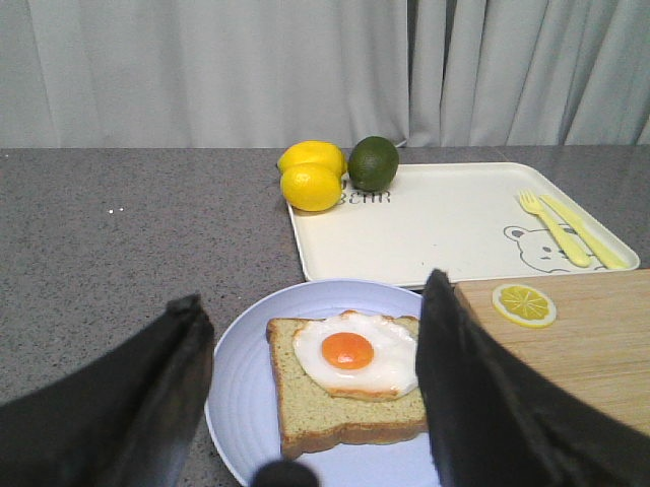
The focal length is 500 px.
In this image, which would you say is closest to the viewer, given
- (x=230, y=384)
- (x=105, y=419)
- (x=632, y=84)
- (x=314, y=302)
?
(x=105, y=419)

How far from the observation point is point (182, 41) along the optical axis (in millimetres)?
676

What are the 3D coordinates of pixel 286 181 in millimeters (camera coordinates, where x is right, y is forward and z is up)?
(-46, 587, 47)

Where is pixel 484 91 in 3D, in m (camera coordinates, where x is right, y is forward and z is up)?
(0.252, 0.792, 0.205)

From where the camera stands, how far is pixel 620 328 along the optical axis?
1.486ft

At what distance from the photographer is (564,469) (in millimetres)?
65

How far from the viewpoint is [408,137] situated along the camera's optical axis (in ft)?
2.66

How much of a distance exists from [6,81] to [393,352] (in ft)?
2.04

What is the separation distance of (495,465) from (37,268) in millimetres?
523

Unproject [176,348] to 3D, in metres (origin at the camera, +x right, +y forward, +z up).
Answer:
(-0.027, 0.092, -0.023)

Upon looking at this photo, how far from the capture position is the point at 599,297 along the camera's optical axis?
1.600ft

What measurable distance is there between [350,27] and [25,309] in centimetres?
53.3

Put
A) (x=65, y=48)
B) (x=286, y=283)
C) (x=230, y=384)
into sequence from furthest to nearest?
1. (x=65, y=48)
2. (x=286, y=283)
3. (x=230, y=384)

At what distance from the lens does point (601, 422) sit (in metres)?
0.07

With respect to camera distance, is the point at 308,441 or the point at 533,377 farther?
the point at 308,441

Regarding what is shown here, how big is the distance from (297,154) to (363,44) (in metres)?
0.21

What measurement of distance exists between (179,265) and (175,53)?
326 mm

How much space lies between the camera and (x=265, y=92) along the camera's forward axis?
735mm

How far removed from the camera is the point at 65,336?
1.393 ft

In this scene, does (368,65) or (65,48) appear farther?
(368,65)

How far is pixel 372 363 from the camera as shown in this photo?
1.224ft

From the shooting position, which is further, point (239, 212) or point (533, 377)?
point (239, 212)

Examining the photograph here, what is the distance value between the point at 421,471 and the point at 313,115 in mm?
550
